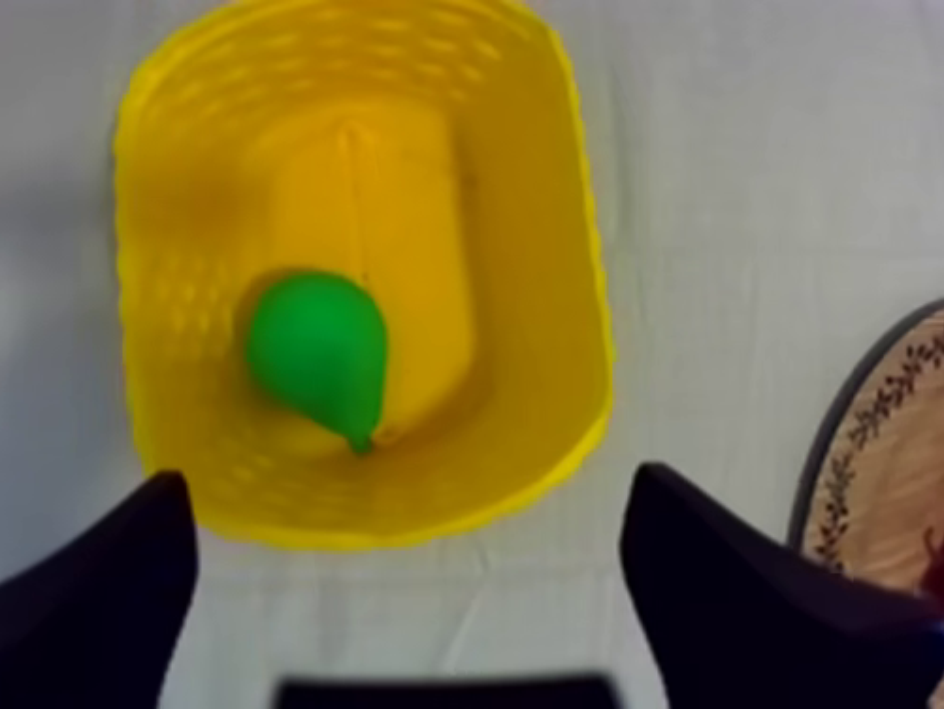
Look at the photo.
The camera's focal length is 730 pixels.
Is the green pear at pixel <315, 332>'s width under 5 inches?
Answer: yes
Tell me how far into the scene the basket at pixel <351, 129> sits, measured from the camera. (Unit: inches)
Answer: around 14.9 inches
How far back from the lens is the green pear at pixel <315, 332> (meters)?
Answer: around 0.359 meters
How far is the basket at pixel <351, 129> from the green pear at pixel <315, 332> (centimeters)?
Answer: around 11.3 centimeters
